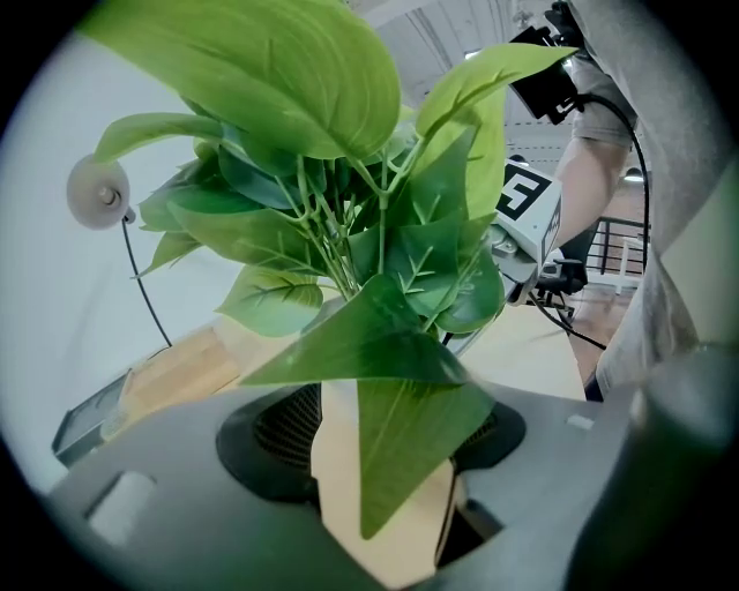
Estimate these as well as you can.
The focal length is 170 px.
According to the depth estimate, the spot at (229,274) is 0.60 meters from the camera.
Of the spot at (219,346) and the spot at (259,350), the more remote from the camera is the spot at (259,350).
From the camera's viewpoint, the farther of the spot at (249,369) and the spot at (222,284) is the spot at (222,284).
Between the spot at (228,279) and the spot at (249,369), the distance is 0.52 meters.
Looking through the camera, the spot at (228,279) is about 0.60 meters away.
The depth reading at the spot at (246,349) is 0.35 meters.
